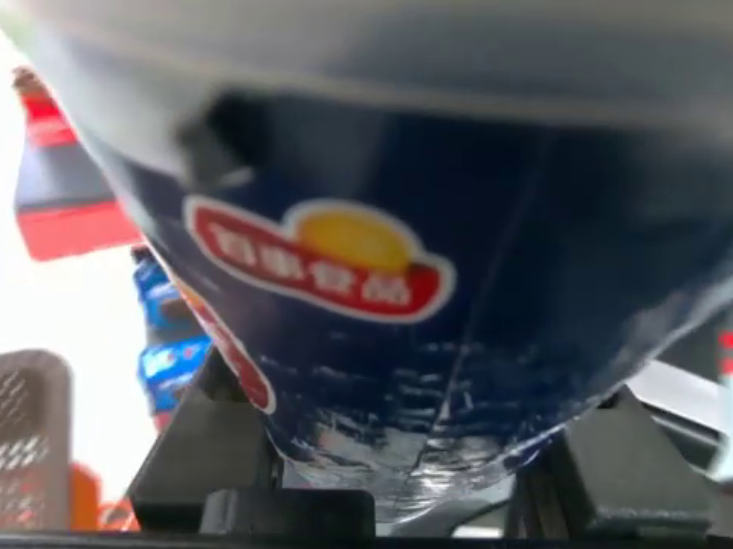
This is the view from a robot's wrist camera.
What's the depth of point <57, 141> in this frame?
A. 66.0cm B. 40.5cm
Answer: B
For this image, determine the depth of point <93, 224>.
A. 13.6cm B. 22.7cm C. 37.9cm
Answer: C
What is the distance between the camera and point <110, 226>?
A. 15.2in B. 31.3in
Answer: A
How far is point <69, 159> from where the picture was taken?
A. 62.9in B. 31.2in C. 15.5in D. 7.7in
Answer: C
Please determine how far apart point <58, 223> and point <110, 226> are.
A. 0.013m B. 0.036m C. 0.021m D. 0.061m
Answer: B
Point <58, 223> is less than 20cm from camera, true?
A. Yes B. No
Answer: B
